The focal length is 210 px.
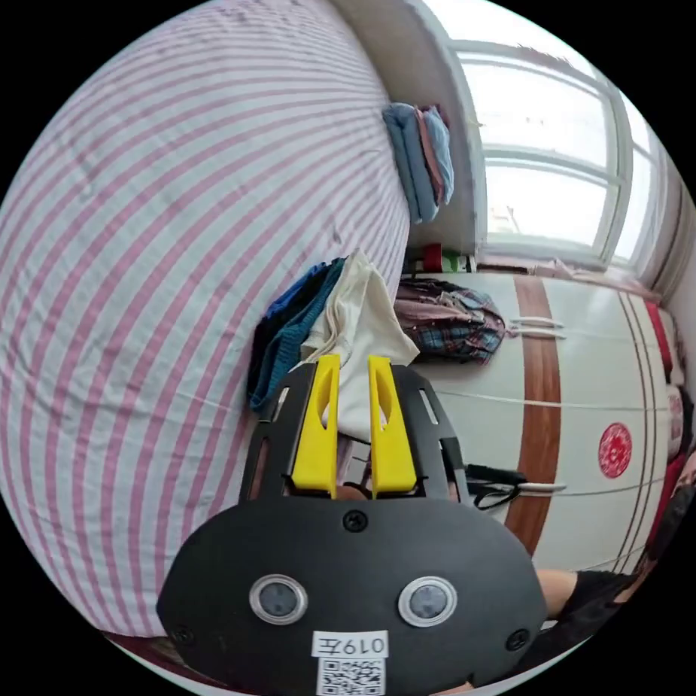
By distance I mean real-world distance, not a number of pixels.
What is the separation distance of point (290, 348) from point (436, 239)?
143.1 centimetres

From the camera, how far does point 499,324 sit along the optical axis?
2.841 ft

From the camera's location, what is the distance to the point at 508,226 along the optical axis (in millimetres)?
1188

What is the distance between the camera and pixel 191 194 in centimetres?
13.3

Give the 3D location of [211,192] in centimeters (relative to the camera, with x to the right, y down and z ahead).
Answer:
(-13.4, -15.5, 15.0)

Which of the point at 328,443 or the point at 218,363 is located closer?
the point at 328,443

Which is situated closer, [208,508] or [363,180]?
[208,508]

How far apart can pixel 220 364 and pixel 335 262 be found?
196 millimetres

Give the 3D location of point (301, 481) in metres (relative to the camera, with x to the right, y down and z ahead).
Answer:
(-0.015, 0.043, 0.060)

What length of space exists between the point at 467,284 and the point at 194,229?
1324 millimetres

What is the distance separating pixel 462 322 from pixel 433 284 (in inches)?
10.93

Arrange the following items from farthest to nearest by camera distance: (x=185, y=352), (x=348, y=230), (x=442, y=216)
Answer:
(x=442, y=216) > (x=348, y=230) > (x=185, y=352)

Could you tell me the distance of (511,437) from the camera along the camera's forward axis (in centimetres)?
67.3

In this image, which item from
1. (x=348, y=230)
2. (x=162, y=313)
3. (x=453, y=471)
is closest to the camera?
(x=453, y=471)

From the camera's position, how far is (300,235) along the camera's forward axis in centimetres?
26.8

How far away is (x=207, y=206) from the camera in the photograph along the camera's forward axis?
15.1cm

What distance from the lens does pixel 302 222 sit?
0.877 ft

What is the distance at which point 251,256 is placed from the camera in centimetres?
20.8

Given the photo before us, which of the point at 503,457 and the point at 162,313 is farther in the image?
the point at 503,457

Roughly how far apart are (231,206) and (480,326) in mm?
972

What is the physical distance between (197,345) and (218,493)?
0.518 ft

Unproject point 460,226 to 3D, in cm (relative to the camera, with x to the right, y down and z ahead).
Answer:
(69.6, -75.7, 108.6)

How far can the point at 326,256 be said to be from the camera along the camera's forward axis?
1.064 feet
